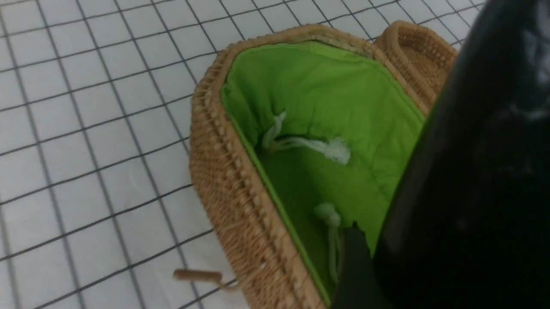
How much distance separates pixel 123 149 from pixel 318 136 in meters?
0.189

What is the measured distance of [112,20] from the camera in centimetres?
46.4

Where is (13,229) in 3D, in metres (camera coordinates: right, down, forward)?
(-0.226, 0.057, 0.326)

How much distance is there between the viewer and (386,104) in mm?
320

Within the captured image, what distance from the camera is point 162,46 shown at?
1.485 feet

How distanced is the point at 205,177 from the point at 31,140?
0.634 feet

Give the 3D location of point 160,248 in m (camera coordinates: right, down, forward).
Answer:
(-0.107, 0.075, 0.338)

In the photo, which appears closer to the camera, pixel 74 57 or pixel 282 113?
pixel 282 113

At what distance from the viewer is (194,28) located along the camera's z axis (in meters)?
0.474

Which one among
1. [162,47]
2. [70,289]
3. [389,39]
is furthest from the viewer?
[162,47]

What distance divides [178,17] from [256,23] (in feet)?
0.310

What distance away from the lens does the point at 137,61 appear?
17.25 inches

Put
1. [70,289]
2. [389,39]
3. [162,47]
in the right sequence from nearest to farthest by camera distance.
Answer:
[70,289], [389,39], [162,47]

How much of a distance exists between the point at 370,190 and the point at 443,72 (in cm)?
16.5

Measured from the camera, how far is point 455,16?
0.555 metres

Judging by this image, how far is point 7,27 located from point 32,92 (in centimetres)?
10.4

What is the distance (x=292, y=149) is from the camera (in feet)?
1.218

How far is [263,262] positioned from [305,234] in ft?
0.344

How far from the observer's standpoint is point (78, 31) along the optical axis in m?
0.449

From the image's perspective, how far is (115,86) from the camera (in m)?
0.417

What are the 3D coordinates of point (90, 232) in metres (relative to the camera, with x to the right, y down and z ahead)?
(-0.165, 0.061, 0.335)

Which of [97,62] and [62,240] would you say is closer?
[62,240]

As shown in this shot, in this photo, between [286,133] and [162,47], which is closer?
[286,133]
